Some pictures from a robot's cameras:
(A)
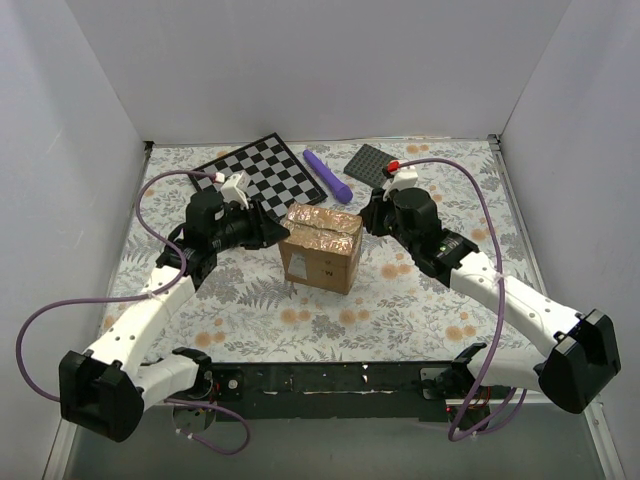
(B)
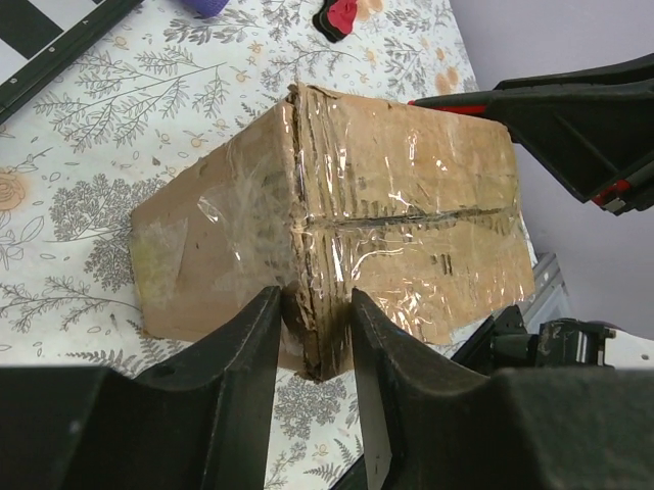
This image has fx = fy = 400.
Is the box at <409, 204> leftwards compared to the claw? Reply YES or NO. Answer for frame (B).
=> NO
